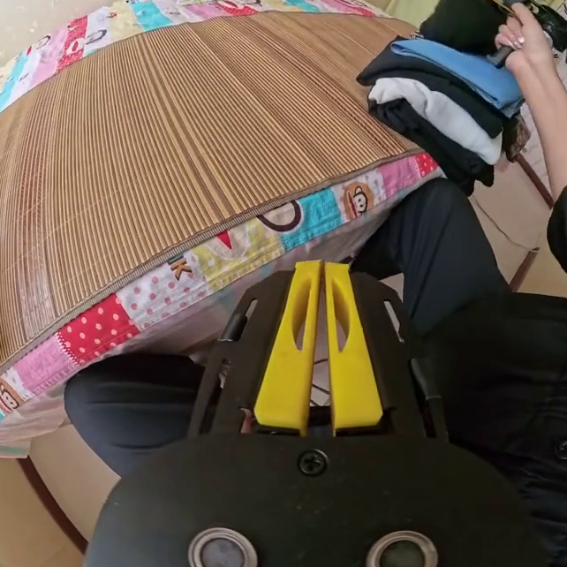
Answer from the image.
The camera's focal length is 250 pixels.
Prompt: Kindly provide the distance between the surface at [293, 485] and the surface at [344, 71].
[A] 0.761 m
[B] 3.412 m
[C] 1.255 m
[D] 2.069 m
Response: A

Prompt: Which object has the greater depth, the surface at [468, 170] or the surface at [130, 266]?
[A] the surface at [468, 170]
[B] the surface at [130, 266]
Response: A

Prompt: Of the surface at [139, 144] and the surface at [293, 485], which is a longer way from the camera?
[A] the surface at [139, 144]
[B] the surface at [293, 485]
Response: A

